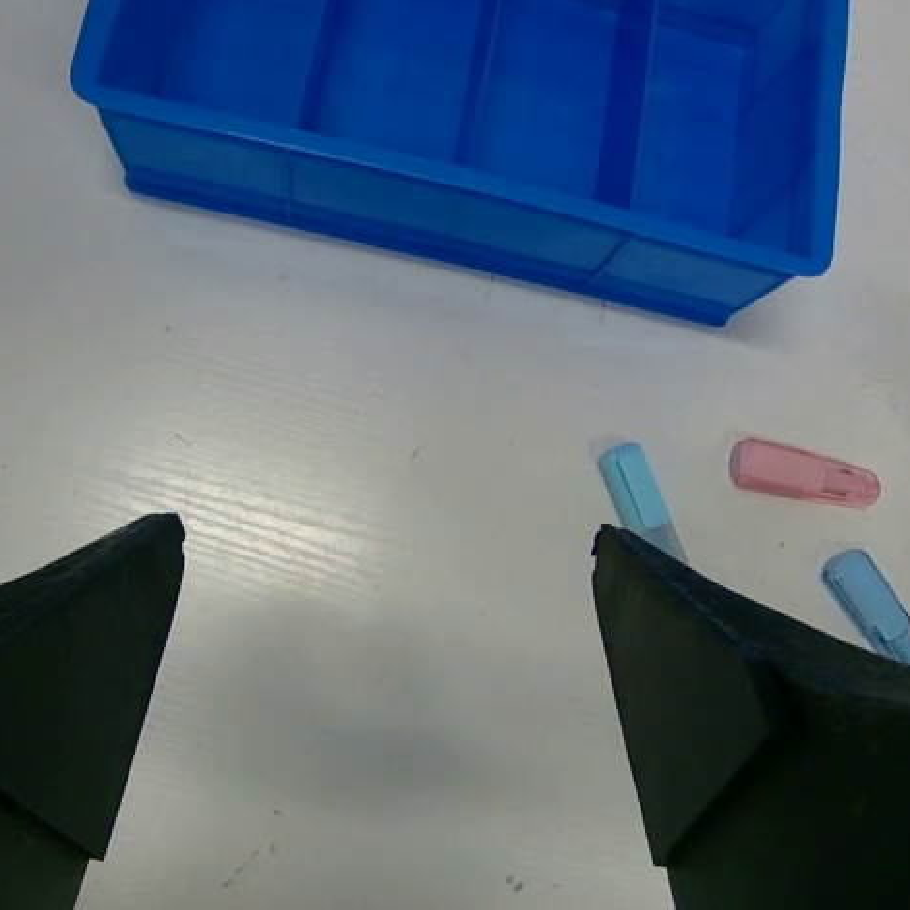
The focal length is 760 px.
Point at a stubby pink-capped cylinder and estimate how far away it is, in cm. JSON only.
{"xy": [767, 466], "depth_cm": 40.6}
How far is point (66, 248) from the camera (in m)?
0.383
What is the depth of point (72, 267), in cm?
38.2
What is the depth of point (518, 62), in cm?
43.7
